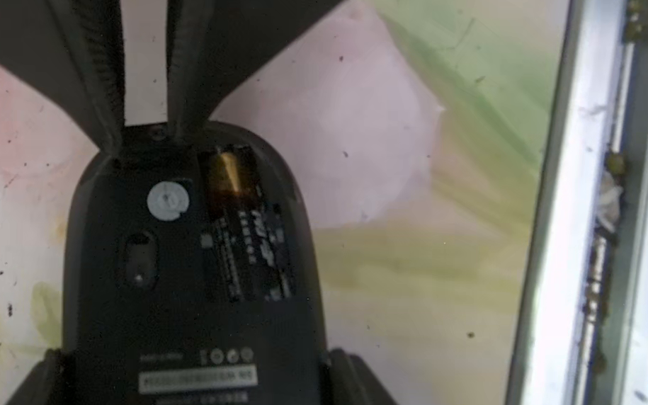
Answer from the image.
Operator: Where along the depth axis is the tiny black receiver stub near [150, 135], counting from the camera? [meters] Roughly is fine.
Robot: Its depth is about 0.11 meters.
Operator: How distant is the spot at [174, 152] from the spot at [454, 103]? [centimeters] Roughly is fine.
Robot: Around 8 centimeters, point to point.
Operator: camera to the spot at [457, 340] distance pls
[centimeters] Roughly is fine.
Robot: Looks like 14 centimeters.
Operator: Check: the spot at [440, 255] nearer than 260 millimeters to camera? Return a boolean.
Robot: true
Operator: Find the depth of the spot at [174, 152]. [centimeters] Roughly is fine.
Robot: Looks like 11 centimeters.
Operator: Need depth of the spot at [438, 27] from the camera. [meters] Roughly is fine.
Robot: I'd say 0.14 meters.
